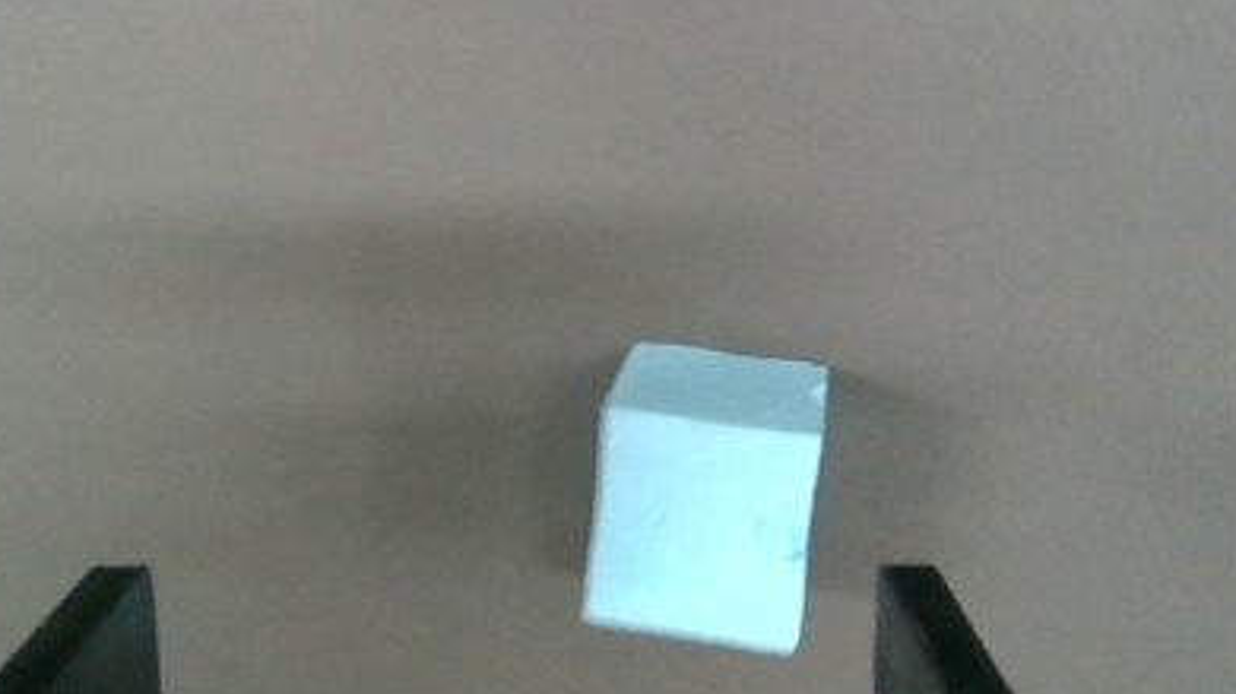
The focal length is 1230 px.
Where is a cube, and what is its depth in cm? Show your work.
Pixel: (708, 499)
Opposite edges: (687, 638), (722, 351)
Apparent span = √((722 − 687)² + (638 − 351)²) = 289 px
Real span ≈ 8.3 cm
Distance = focal length × real span ÷ apparent span = 1230 × 8.3 ÷ 289 = 35.3 cm
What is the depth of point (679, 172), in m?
0.372
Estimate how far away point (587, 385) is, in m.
0.389
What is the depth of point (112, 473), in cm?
43.0
